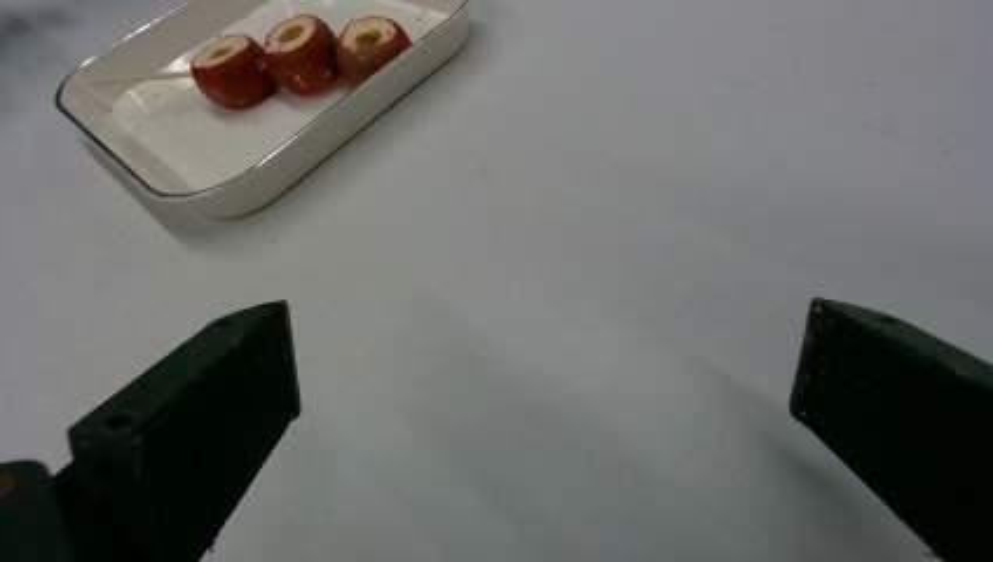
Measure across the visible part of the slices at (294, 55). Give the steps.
Actual size ≈ 2.7 cm
Opposite edges: (263, 55), (333, 55)
Size in pixels = 333 - 263 = 70 px
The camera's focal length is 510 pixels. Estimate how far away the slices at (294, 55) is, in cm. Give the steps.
Depth = focal length * actual size / size in pixels = 510 * 2.7 / 70 = 19.7 cm
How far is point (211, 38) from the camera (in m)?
0.259
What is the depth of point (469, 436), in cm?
11.7
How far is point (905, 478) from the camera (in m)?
0.068
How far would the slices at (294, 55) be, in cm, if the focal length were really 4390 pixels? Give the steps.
Depth = focal length * actual size / size in pixels = 4390 * 2.7 / 70 = 169.3 cm
